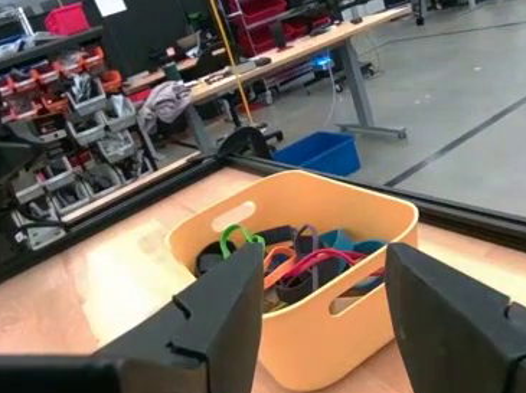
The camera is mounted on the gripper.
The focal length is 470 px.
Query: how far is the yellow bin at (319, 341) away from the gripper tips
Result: 18.2 cm.
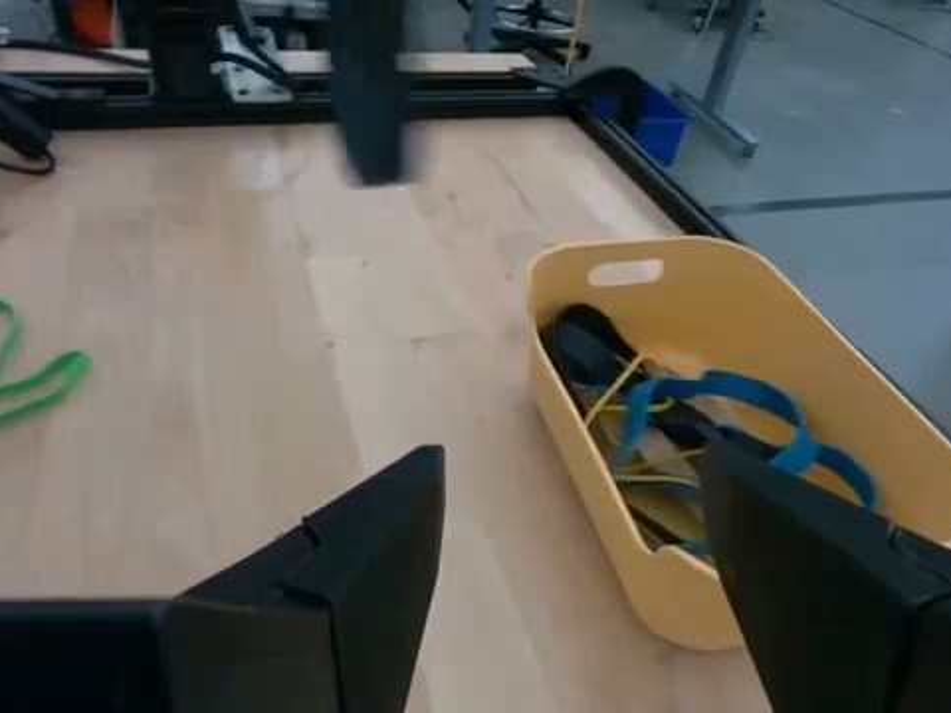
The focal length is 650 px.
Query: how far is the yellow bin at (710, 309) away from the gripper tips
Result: 29.6 cm.
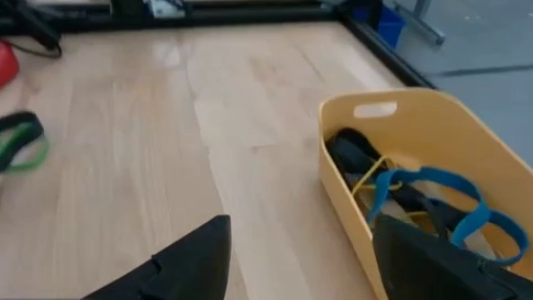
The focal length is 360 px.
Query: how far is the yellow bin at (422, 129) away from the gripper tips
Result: 29.9 cm.
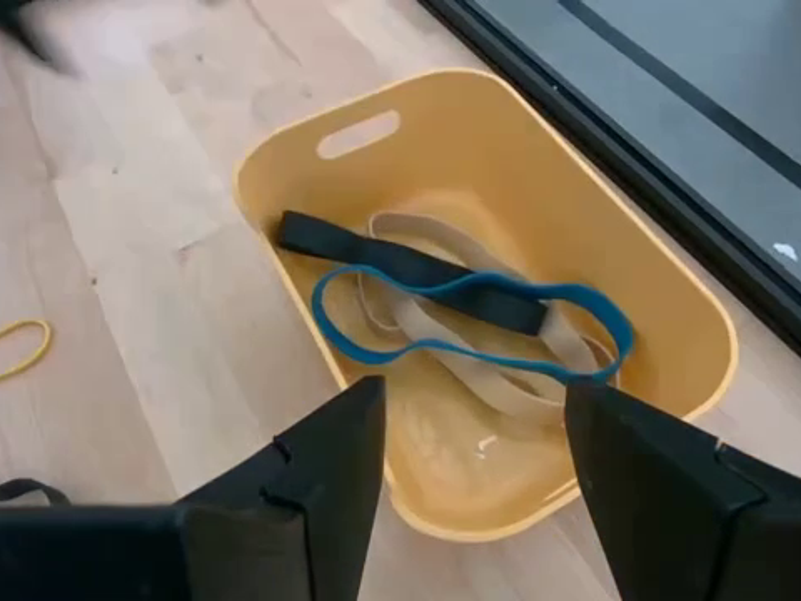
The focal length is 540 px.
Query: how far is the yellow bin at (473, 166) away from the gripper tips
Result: 22.1 cm.
